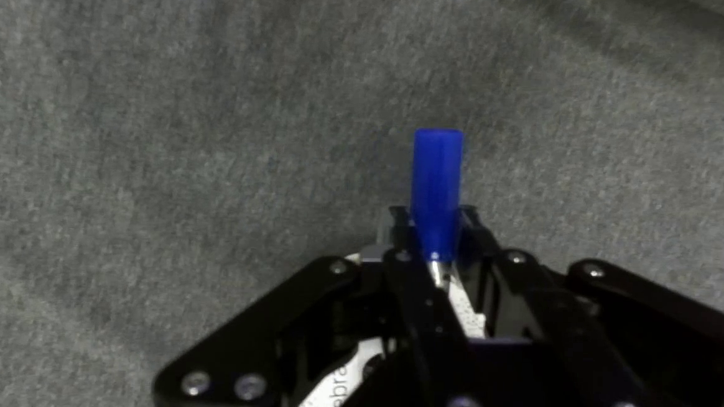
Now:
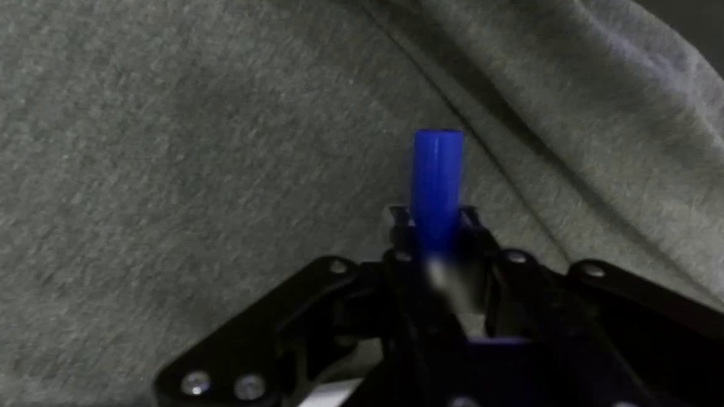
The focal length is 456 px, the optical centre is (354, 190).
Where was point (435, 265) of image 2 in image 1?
moved
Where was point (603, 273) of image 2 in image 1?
on the gripper
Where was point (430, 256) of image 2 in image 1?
moved
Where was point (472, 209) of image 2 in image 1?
on the gripper
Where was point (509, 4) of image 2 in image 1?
out of view
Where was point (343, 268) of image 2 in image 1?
on the gripper
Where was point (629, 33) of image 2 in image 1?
out of view
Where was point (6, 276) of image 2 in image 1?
hidden
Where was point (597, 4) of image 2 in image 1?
out of view
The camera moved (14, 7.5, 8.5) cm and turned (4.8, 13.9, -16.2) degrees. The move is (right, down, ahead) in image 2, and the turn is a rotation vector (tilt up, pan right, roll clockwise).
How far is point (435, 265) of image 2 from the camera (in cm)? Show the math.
Same point in image 1: it moved, so can't triangulate
Estimated depth ~ 15.6 cm
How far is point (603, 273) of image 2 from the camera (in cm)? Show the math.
Same point in image 1: it moves with the camera, so can't triangulate
Estimated depth ~ 11.7 cm
